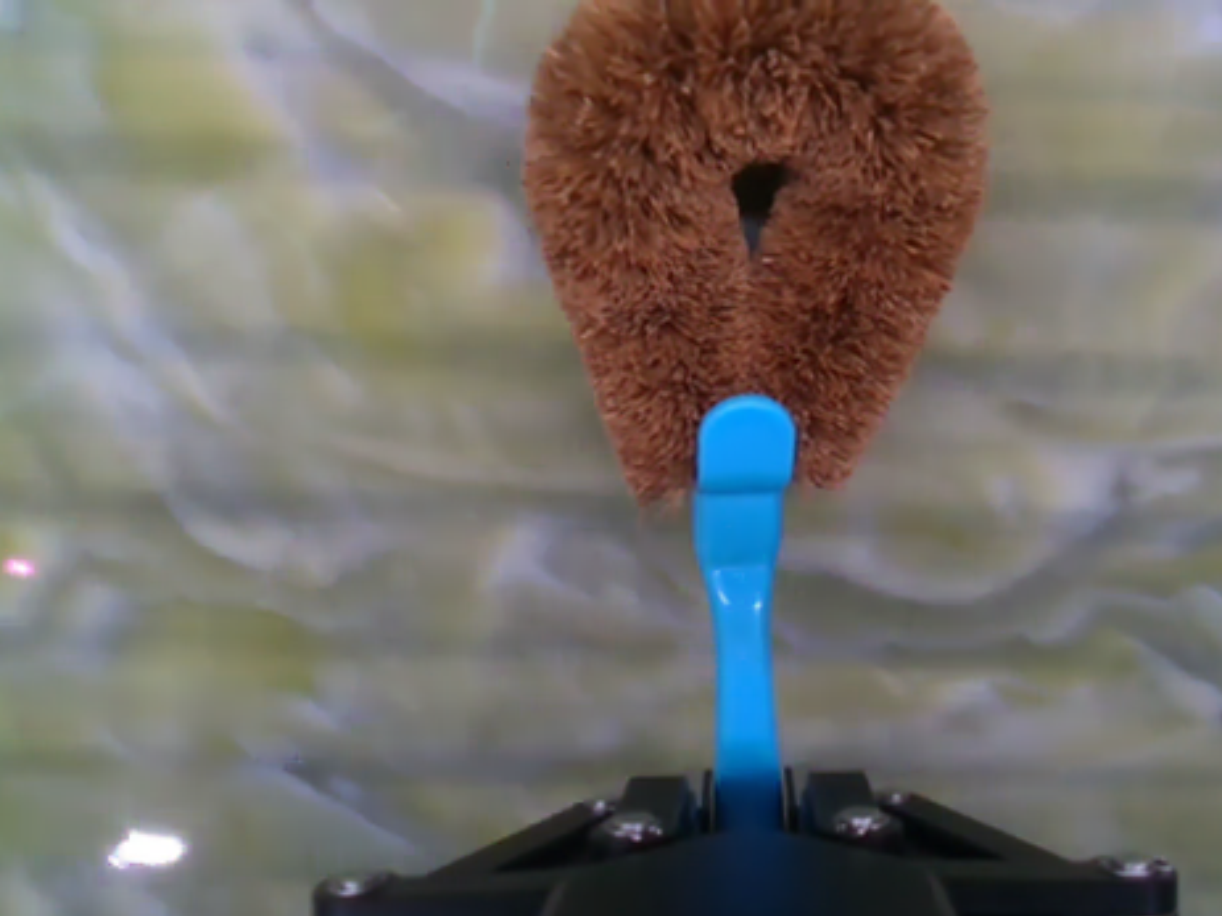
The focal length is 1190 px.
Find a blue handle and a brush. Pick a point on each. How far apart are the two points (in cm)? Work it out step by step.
Blue handle: at (748, 434), depth ≈ 18.6 cm
Brush: at (753, 149), depth ≈ 18.3 cm
Difference in the image plane ≈ 4.4 cm
Depth difference = 18.6 - 18.3 = 0.3 cm
Distance = √(difference in the image plane² + depth difference²) = √(4.4² + 0.3²) = 4.4 cm
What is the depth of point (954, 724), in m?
0.309
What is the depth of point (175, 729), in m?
0.296
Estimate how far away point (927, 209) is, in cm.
18.9
